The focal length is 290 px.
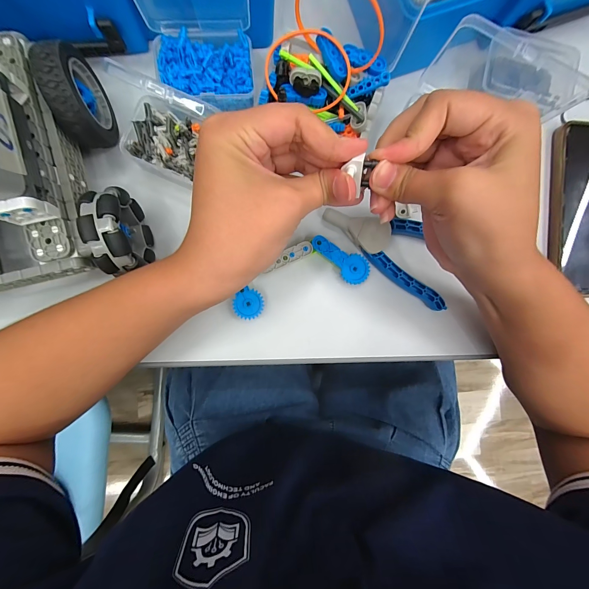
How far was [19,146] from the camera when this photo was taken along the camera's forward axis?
168 mm

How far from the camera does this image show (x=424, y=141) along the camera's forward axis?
0.502 feet

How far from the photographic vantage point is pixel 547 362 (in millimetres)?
205

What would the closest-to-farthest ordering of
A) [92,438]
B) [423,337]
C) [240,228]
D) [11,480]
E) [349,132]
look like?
[240,228], [11,480], [349,132], [423,337], [92,438]

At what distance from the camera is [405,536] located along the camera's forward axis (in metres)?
0.196

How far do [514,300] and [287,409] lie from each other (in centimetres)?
30.3

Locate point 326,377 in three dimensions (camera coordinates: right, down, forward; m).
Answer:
(0.058, 0.151, 0.523)

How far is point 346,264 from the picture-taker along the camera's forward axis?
0.818ft

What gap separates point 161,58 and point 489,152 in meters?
0.235

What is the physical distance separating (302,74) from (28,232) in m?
0.221

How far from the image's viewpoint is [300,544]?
7.53 inches

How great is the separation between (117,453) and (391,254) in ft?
3.128

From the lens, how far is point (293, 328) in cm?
26.1

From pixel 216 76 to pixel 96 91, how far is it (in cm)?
9.1

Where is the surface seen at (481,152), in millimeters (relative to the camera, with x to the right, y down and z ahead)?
(99, -76, 154)

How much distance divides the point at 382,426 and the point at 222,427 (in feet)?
0.723

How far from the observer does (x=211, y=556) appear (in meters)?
0.176

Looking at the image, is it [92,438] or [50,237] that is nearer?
[50,237]

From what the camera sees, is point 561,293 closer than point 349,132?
Yes

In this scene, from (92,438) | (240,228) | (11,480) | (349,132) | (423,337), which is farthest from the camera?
(92,438)

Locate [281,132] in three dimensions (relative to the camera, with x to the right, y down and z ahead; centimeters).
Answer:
(-0.7, -8.1, 14.5)

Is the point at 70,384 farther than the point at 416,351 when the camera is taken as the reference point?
No

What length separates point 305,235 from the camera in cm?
25.8
